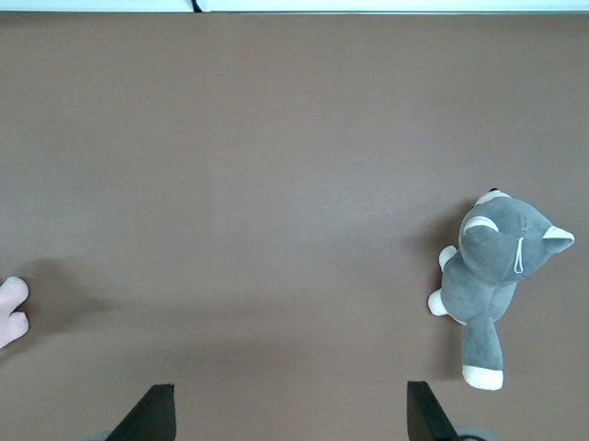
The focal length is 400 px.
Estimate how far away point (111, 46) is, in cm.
61.5
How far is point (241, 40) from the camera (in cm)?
62.3
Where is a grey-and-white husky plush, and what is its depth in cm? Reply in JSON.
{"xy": [493, 274], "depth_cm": 51.4}
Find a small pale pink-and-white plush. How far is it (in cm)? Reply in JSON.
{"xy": [3, 311], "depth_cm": 56.4}
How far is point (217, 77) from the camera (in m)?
0.621
